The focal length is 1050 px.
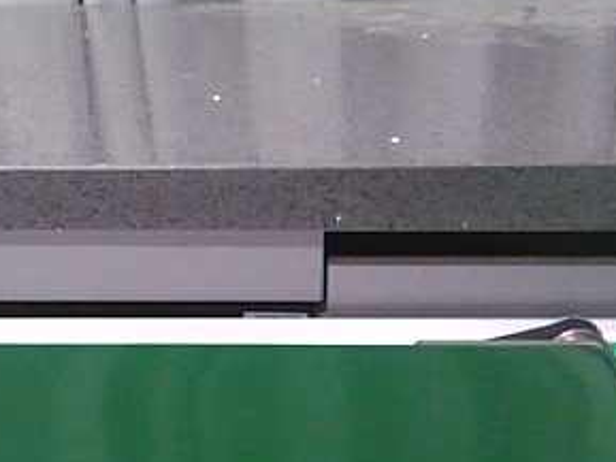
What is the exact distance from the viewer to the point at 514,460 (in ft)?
1.167

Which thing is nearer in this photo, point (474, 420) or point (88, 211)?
point (474, 420)

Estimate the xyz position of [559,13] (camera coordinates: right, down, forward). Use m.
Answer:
(0.237, -0.205, 1.051)

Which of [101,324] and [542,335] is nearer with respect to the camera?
[542,335]

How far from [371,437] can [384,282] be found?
0.850 feet

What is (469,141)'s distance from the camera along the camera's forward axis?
0.625 meters

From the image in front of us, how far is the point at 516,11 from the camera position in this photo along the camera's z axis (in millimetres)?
1069

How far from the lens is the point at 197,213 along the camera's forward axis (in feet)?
1.929

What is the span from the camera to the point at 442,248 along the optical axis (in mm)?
620

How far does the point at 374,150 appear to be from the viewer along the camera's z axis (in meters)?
0.612

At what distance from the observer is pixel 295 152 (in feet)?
1.996

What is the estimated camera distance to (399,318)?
634mm

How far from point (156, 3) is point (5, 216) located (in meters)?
0.646

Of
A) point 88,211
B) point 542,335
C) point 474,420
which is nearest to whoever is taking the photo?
point 474,420

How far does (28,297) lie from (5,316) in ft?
0.072

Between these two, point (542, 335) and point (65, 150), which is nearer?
point (542, 335)

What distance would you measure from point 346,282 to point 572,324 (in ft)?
0.625

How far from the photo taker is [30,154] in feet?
1.987

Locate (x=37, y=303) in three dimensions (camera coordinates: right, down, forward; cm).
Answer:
(-16.4, 4.4, 62.4)

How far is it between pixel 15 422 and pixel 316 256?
10.63 inches

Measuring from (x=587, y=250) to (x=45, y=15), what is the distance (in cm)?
68.9

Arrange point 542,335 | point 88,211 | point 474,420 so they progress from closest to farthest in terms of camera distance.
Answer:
1. point 474,420
2. point 542,335
3. point 88,211

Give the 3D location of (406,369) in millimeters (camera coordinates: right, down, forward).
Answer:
(38, 54, 415)
